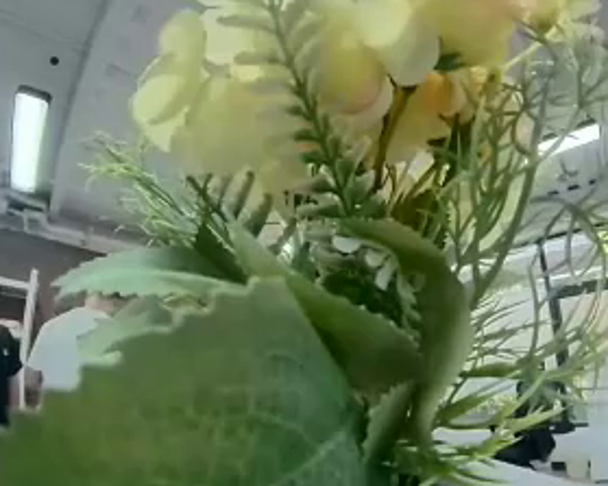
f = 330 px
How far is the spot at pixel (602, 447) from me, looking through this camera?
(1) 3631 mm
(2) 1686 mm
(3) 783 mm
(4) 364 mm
2
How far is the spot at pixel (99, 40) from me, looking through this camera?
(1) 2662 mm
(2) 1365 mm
2
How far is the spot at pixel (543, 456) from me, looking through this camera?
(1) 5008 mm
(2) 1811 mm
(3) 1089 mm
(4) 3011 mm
2
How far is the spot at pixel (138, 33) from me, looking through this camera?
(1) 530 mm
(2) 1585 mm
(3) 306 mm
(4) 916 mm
2
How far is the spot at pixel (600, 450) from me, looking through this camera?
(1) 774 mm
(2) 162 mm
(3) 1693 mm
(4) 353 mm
3
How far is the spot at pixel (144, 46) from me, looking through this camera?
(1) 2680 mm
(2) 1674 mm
2
